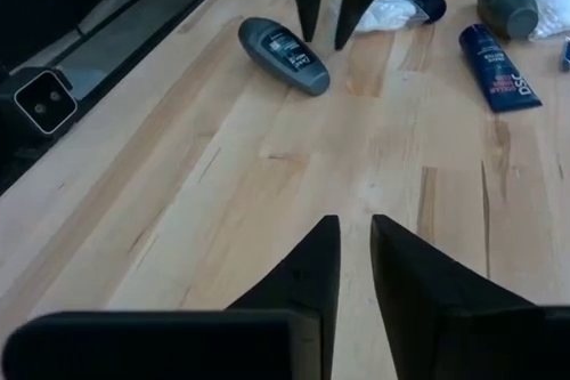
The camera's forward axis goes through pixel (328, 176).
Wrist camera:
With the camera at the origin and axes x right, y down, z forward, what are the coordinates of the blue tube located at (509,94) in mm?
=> (160, -68, 324)
